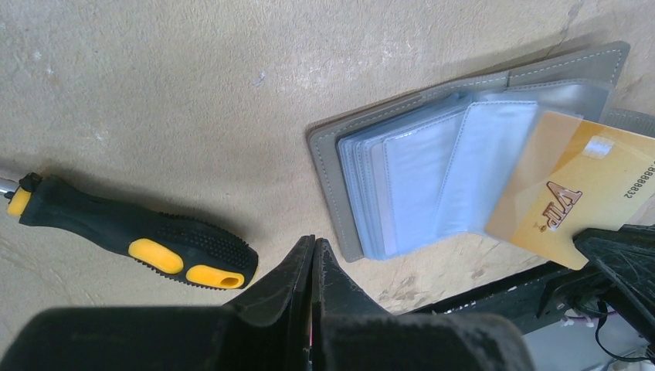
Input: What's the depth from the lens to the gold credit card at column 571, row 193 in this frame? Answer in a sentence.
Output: The depth is 16.5 cm.
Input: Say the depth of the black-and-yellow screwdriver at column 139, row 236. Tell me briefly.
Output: Roughly 13.8 cm.
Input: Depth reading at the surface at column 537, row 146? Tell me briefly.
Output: Roughly 16.7 cm.
